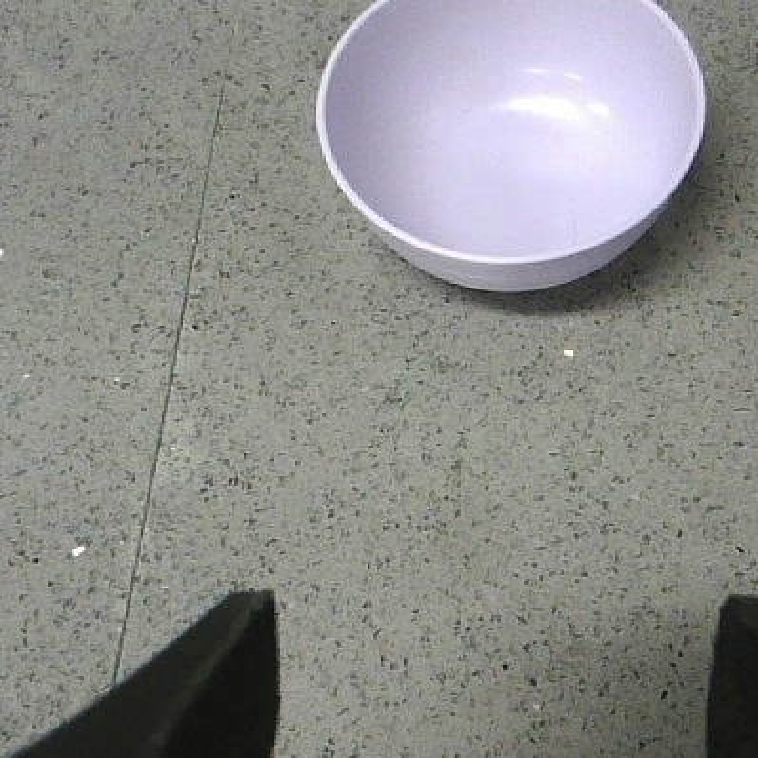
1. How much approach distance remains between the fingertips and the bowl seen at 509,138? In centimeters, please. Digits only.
29.0
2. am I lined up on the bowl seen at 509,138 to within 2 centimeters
No
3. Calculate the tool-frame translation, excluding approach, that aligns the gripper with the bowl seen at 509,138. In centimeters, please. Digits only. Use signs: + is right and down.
0.6, -4.3
